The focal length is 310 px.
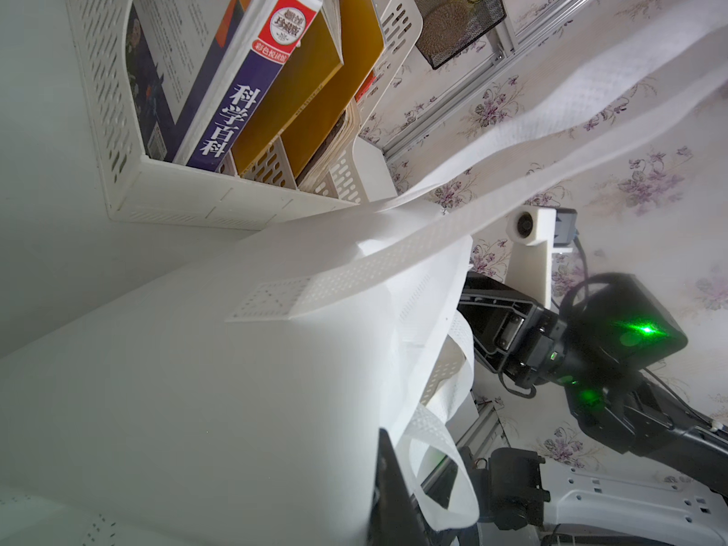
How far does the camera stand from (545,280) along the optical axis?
25.3 cm

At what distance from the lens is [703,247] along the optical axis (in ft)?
1.988

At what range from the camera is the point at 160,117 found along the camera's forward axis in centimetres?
28.5

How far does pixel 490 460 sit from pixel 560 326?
32.3cm

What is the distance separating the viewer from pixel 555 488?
403mm

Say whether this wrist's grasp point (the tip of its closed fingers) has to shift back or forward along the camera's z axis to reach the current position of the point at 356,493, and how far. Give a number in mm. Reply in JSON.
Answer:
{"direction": "back", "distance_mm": 29}

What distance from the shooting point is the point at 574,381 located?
0.281 metres

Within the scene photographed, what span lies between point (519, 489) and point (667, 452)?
19.8 centimetres

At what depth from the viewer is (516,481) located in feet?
1.408

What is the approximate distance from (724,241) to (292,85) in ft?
2.763

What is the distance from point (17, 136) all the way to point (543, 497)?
2.192 ft

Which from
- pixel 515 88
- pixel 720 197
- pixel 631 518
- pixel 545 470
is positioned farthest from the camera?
pixel 515 88

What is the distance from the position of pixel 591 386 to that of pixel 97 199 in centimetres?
48.5

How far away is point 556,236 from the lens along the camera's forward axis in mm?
254

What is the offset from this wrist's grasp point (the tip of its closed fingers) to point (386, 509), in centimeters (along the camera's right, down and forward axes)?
(0.3, -0.3, -3.2)

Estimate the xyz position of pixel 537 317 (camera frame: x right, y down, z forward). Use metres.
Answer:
(0.138, 0.033, 0.241)

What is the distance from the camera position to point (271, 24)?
19.1 cm

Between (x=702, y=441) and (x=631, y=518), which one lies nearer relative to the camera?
(x=702, y=441)

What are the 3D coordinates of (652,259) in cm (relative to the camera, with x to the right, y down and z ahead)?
(62.2, -2.7, 64.8)

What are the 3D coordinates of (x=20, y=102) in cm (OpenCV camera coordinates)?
(-30.0, -14.0, 27.0)

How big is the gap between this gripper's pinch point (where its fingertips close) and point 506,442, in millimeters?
842

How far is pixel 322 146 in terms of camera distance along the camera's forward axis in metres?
0.336

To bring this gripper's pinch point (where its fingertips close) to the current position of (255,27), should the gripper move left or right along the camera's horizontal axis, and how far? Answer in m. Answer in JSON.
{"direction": "left", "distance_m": 0.069}

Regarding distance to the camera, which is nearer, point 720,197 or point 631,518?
point 631,518

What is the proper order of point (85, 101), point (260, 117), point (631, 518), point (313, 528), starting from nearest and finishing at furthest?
point (313, 528) < point (260, 117) < point (85, 101) < point (631, 518)

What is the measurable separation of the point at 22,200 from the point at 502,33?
87.1cm

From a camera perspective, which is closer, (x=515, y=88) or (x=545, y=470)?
(x=545, y=470)
